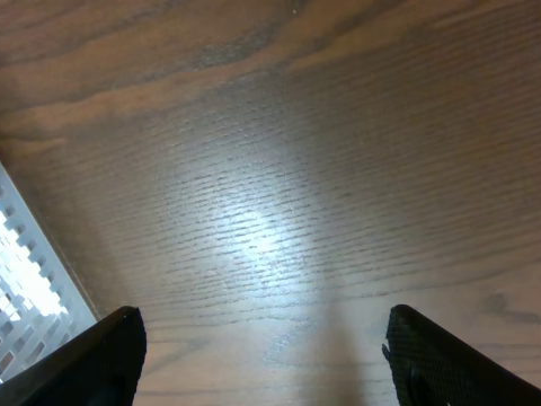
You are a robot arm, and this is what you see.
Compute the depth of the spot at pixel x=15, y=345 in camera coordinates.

219 mm

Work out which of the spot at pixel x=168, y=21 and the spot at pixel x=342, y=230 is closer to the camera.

the spot at pixel x=168, y=21

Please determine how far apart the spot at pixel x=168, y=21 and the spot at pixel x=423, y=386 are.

193 mm

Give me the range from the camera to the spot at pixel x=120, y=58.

197 mm

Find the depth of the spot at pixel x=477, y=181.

217 mm

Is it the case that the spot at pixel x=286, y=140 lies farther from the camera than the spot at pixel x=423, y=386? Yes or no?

yes

